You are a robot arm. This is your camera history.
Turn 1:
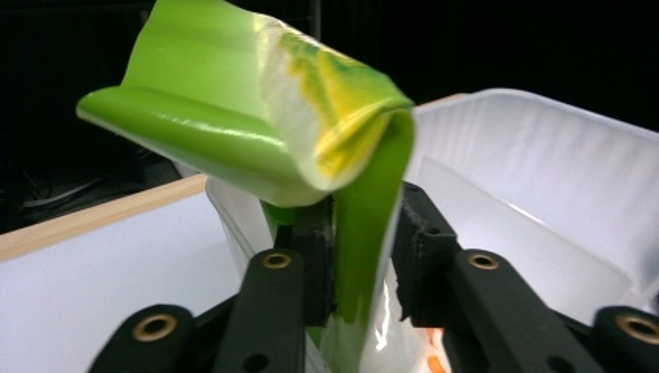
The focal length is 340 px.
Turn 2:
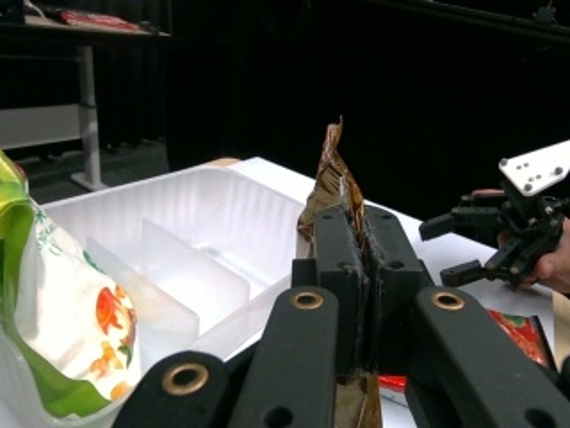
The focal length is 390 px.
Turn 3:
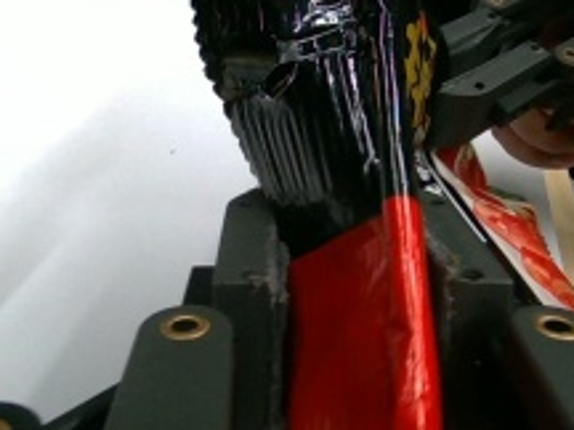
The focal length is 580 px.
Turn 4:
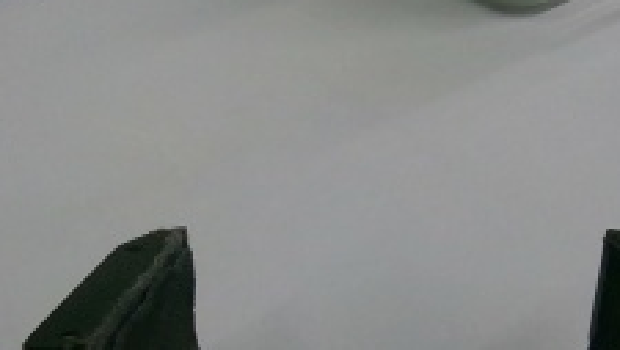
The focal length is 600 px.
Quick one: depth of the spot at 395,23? roughly 11.7 in
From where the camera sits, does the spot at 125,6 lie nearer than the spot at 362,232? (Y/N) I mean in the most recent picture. N
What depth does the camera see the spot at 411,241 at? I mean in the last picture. roughly 7.4 in
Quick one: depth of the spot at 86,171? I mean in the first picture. roughly 51.6 in
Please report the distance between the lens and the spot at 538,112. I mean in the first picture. roughly 9.5 in
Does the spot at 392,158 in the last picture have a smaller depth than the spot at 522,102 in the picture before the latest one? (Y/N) N
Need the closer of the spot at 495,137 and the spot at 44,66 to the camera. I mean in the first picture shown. the spot at 495,137
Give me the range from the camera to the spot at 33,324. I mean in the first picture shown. roughly 7.5 in
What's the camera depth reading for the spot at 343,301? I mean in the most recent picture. roughly 6.9 in
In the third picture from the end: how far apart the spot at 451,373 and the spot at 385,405 roughly 10.6 in
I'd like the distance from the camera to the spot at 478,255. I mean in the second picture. roughly 20.1 in
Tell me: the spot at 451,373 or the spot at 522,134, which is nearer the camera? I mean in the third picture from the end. the spot at 451,373
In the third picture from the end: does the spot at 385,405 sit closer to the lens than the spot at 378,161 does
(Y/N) Y
